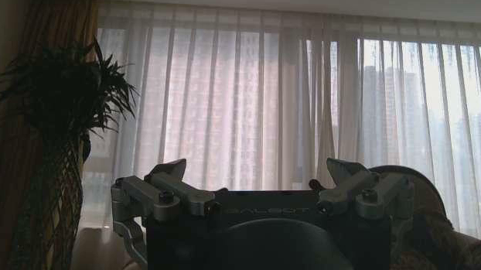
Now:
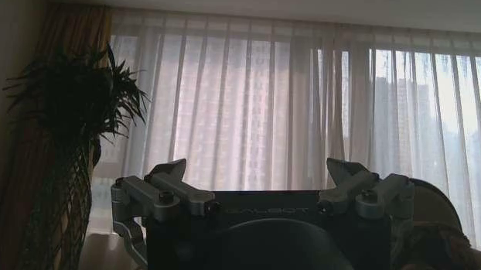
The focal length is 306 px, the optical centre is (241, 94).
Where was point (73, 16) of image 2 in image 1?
[58, 9]
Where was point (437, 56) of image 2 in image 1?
[423, 45]
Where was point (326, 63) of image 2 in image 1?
[315, 53]
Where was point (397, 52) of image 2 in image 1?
[385, 42]
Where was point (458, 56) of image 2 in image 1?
[443, 45]
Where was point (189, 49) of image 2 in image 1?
[177, 41]
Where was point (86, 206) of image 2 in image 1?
[78, 201]
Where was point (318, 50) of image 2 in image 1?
[307, 41]
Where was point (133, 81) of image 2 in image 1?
[121, 75]
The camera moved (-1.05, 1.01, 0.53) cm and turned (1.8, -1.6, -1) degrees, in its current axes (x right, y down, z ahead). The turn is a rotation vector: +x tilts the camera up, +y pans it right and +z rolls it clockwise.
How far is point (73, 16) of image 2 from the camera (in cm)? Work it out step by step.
Same point in image 1: (58, 9)
Lens distortion: small
Corrected for the turn = (58, 9) rotated by (-1.8, 1.6, 1) degrees = (72, 18)
Shift in y = 18 − 16 = 2 px, too small to triangulate
Estimated depth ≈ 250.2 cm
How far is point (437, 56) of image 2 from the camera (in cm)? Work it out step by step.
Same point in image 1: (423, 45)
Lens distortion: small
Corrected for the turn = (423, 45) rotated by (-1.8, 1.6, 1) degrees = (435, 57)
Shift in x = 435 − 437 = -2 px, too small to triangulate
Estimated depth ≈ 265.9 cm
